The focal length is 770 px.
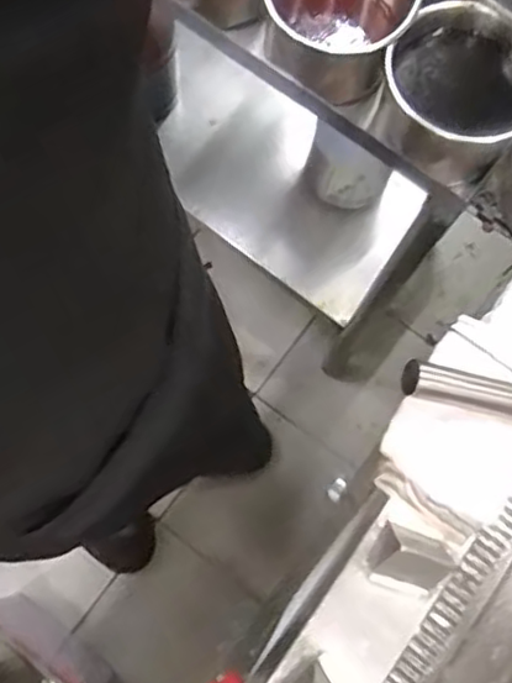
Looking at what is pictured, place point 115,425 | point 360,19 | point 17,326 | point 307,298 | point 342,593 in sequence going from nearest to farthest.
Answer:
point 17,326
point 115,425
point 342,593
point 360,19
point 307,298

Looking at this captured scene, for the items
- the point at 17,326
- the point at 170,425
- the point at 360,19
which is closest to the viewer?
the point at 17,326

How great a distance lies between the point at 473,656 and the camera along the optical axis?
72.6cm

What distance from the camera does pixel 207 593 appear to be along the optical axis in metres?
1.407

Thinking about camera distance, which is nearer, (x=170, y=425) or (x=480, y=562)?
(x=170, y=425)

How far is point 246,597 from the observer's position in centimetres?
138.3

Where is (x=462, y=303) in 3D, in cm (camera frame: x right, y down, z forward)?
(41.6, -8.0, 157.5)

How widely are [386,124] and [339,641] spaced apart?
0.501 metres

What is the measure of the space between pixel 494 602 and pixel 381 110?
500 mm

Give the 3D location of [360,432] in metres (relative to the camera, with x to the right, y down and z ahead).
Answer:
(0.209, 0.180, 1.560)

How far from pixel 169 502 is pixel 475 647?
2.694 ft

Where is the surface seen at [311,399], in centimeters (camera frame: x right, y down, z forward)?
(11.5, 11.9, 163.0)

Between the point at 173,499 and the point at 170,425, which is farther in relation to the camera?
the point at 173,499

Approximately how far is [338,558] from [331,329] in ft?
2.852

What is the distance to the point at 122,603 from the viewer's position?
1.448 meters

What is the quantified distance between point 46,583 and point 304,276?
0.717m

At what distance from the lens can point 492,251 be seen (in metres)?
1.617

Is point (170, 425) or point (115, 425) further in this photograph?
point (170, 425)

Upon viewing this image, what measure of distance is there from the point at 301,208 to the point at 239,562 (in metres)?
0.646

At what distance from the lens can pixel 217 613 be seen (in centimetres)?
139.3

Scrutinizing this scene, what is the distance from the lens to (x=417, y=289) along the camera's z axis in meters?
1.613

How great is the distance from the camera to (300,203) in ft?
4.509

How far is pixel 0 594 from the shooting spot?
136.0 cm
